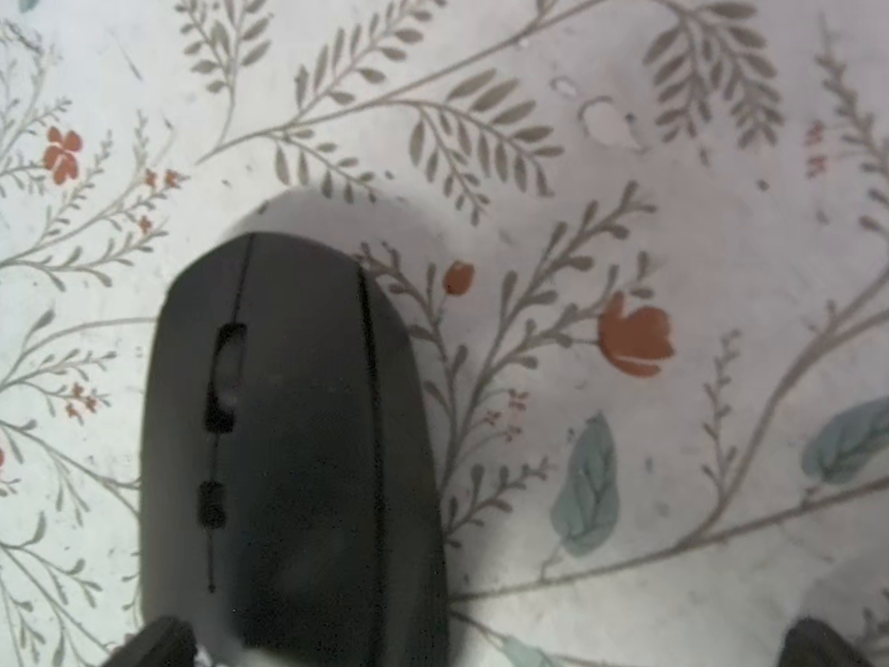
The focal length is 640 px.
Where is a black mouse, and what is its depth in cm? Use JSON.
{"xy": [290, 493], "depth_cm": 10.3}
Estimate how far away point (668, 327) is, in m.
0.10
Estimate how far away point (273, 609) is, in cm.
10.2
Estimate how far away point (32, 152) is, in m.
0.16
